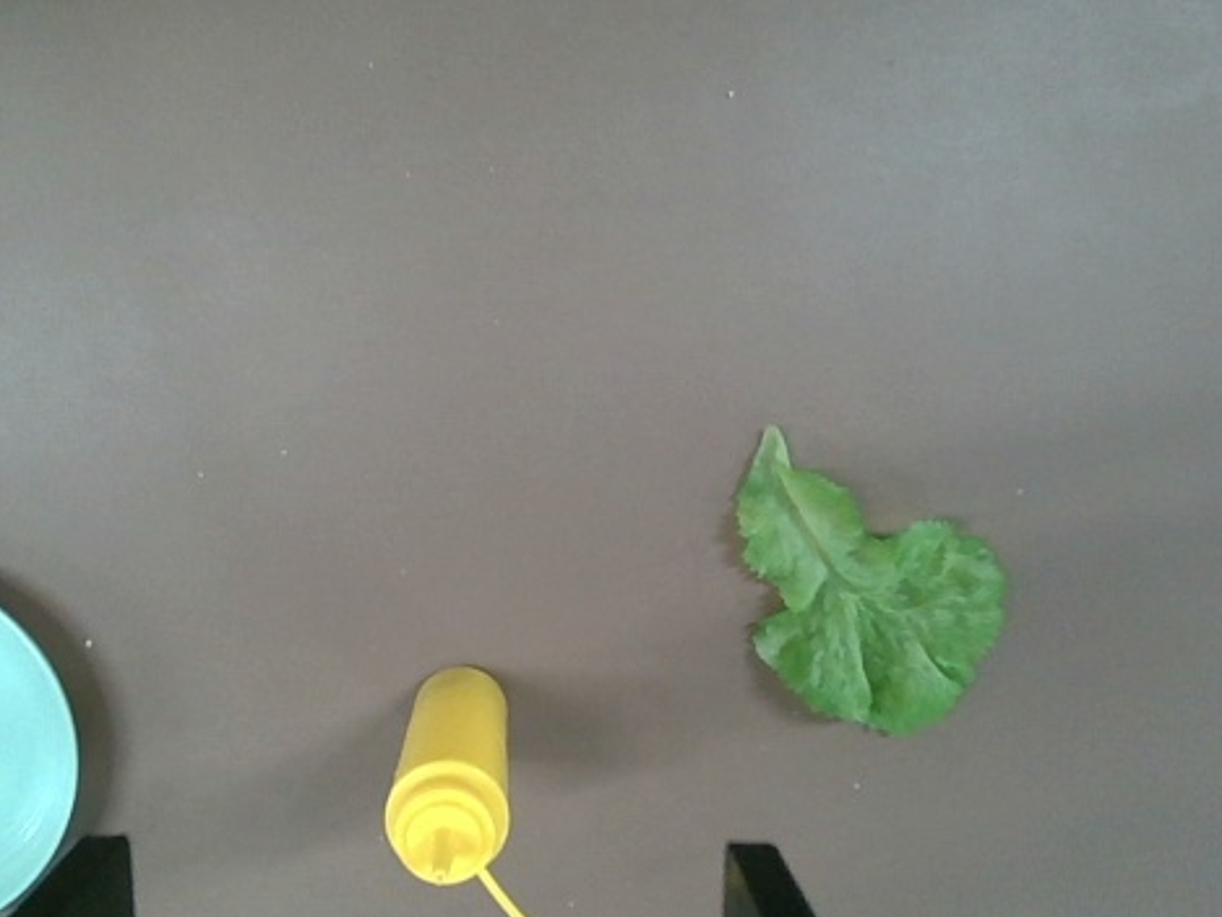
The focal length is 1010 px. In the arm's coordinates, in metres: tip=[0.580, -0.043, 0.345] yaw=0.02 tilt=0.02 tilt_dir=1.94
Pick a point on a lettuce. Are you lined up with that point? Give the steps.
Lettuce: pixel (871, 613)
Spot straight below the gripper: (480, 547)
Gap right in the picture ≈ 0.197 m
Gap up in the picture ≈ -0.037 m
Picture right, in the arm's axes = (cos(yaw), sin(yaw)) = (cos(0.02), sin(0.02)) = (1.000, 0.020)
Picture up, in the arm's axes = (-sin(yaw), cos(yaw)) = (-0.020, 1.000)
Move = gap right · picture right + gap up · picture up = 0.197 · (1.000, 0.020) + (-0.037) · (-0.020, 1.000) = (0.198, -0.033) m
Target = tip + move = (0.580, -0.043) + (0.198, -0.033) = (0.778, -0.076) m
Length of the move = √(0.198² + (-0.033)²) = 0.201 m
Lined up (within 0.02 m)? 0.201 ≥ 0.02, so no
